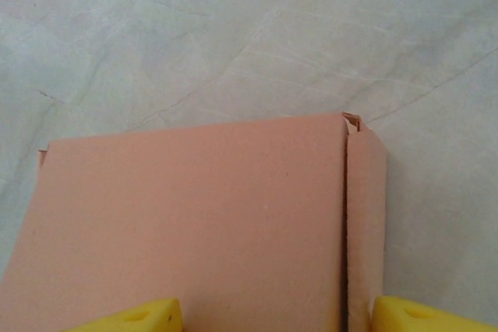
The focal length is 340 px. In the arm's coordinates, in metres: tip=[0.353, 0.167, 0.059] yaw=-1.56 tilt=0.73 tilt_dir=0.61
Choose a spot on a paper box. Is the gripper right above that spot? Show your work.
Paper box: at (243, 220)
Where the gripper would land: (276, 315)
Error right in the picture ~ -0.011 m
Error up in the picture ~ 0.026 m
Picture right, in the arm's axes = (cos(yaw), sin(yaw)) = (cos(-1.56), sin(-1.56)) = (0.011, -1.000)
Picture up, in the arm's axes = (-sin(yaw), cos(yaw)) = (1.000, 0.011)
Move = error right * picture right + error up * picture up = -0.011 * (0.011, -1.000) + 0.026 * (1.000, 0.011) = (0.026, 0.011) m
Target = tip + move = (0.353, 0.167) + (0.026, 0.011) = (0.379, 0.178) m
Length of the move = sqrt(0.026**2 + 0.011**2) = 0.028 m
Lined up (within 0.02 m)? 0.028 >= 0.02, so no
